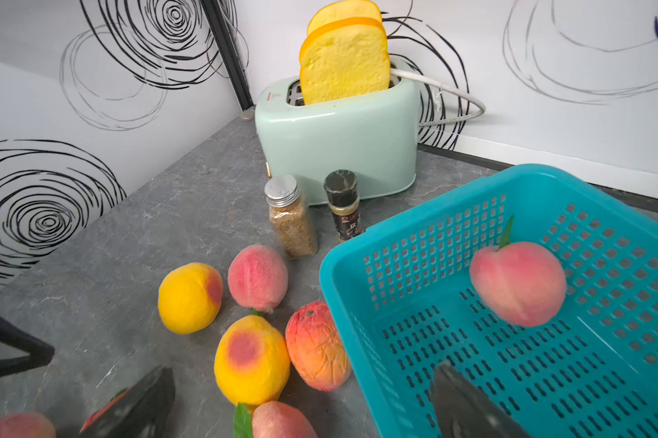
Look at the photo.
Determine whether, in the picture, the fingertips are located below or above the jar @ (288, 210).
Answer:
Below
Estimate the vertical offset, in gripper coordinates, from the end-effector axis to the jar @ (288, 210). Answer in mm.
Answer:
Down: 75 mm
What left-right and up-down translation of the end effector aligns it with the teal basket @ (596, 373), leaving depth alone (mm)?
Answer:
Right: 261 mm, down: 152 mm
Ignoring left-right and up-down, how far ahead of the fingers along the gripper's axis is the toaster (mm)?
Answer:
282 mm
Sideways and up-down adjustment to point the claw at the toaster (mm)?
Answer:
Right: 67 mm, up: 1 mm
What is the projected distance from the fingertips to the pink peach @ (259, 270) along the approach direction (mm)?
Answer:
176 mm
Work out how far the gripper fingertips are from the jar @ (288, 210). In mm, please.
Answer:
241 mm
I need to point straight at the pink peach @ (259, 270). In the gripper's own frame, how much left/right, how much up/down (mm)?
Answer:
Left: 52 mm, down: 119 mm
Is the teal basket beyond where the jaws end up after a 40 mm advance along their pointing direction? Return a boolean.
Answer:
True
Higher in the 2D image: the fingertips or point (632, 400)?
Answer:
The fingertips
